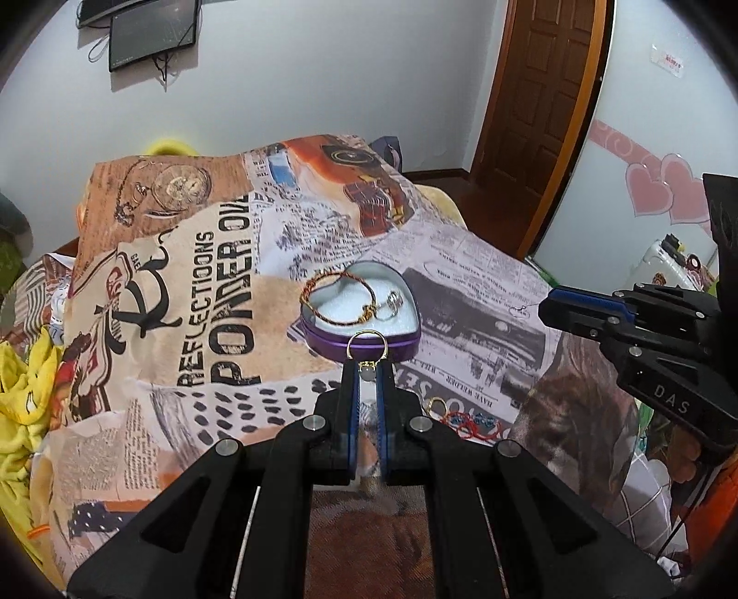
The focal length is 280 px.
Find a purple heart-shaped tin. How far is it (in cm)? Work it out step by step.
Location: (364, 343)
Edges: (300, 312), (419, 311)
Size in the image = sqrt((419 - 300)**2 + (312 - 311)**2) = 119 px
Real size ~ 9.7 cm
Distance from the camera = focal length * real size / size in the image = 280 * 9.7 / 119 = 22.8 cm
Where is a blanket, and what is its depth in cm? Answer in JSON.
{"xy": [207, 286], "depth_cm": 26.0}
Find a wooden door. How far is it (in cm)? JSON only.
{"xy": [539, 106], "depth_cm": 126.8}
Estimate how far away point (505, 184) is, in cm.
177.8
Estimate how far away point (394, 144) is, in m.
1.34
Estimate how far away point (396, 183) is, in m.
0.55
